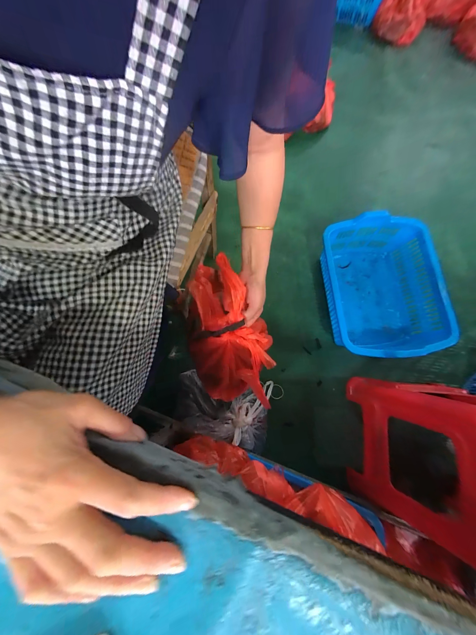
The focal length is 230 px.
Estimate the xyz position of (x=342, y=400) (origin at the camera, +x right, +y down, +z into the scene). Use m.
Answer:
(0.419, 0.331, 0.911)

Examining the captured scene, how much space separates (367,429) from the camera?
0.776 metres

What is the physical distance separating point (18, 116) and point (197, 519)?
30.1 cm

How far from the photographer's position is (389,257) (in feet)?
3.360

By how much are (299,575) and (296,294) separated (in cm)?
91.8

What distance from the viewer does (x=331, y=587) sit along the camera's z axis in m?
0.156

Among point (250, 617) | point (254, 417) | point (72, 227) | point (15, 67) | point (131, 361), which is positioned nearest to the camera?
point (15, 67)

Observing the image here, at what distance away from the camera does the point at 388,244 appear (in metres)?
1.009

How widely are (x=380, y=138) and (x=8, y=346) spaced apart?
6.455 feet

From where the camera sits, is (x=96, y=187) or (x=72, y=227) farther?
(x=72, y=227)

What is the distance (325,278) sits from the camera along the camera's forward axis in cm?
97.5

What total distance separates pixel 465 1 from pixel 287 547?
2769 mm

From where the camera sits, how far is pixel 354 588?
15.5cm

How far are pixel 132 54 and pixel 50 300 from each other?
308mm

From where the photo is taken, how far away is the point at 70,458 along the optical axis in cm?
14.3

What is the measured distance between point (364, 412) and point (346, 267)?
23.96 inches

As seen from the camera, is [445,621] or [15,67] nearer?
[15,67]

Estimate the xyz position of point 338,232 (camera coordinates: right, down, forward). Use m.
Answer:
(0.405, -0.342, 0.916)

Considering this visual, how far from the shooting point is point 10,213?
0.805 feet

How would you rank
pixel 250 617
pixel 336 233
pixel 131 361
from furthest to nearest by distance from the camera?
pixel 336 233
pixel 131 361
pixel 250 617

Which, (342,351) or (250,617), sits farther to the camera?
(342,351)

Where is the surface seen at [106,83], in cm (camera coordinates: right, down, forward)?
(-8.6, -15.3, 14.9)

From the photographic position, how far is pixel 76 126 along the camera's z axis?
16.0cm
